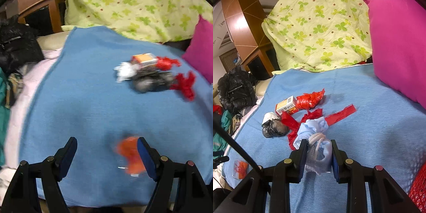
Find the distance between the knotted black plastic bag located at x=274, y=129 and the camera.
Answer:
11.1 inches.
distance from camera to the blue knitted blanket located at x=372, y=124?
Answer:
8.5 inches.
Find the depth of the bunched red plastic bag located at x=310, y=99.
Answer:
13.0 inches.
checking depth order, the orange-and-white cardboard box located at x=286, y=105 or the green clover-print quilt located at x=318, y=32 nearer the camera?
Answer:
The orange-and-white cardboard box.
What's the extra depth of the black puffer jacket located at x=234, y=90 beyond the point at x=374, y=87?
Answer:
13.1 inches.
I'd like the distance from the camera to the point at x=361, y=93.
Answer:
12.2 inches.
